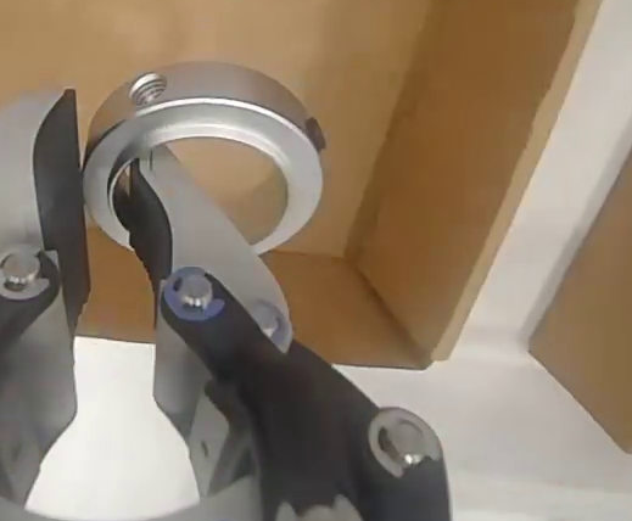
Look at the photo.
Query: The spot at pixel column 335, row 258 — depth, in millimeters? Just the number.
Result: 283
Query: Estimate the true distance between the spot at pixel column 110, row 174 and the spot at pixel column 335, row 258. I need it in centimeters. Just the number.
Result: 16.8
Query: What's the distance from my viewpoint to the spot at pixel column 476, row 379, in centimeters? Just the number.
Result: 35.5
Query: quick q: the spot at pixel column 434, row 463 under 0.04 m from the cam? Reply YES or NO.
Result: NO
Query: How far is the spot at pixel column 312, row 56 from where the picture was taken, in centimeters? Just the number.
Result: 23.3
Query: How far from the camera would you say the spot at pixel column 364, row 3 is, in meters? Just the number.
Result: 0.230
